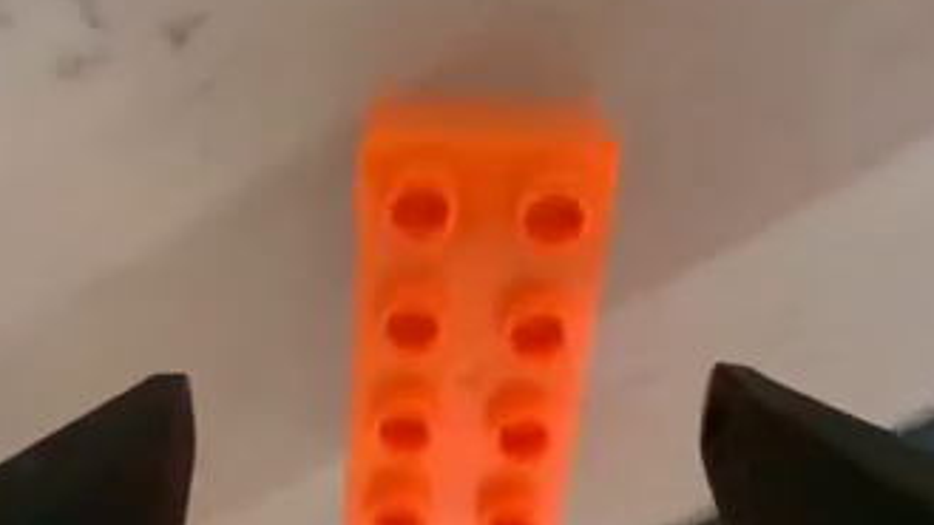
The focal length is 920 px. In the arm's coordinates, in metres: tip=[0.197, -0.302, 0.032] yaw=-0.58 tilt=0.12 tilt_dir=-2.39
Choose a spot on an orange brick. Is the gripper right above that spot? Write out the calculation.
Orange brick: at (486, 358)
Going straight down, the gripper lands at: (435, 296)
Offset right in the image: about 0.009 m
Offset up in the image: about -0.011 m
Image right, in the arm's axes = (cos(yaw), sin(yaw)) = (cos(-0.58), sin(-0.58)) = (0.836, -0.548)
Image up, in the arm's axes = (-sin(yaw), cos(yaw)) = (0.548, 0.836)
Move = offset right * image right + offset up * image up = 0.009 * (0.836, -0.548) + (-0.011) * (0.548, 0.836) = (0.001, -0.014) m
Target = tip + move = (0.197, -0.302) + (0.001, -0.014) = (0.198, -0.316) m
Distance to move = sqrt(0.001^2 + (-0.014)^2) = 0.014 m
Lined up (within 0.02 m)? 0.014 < 0.02, so yes
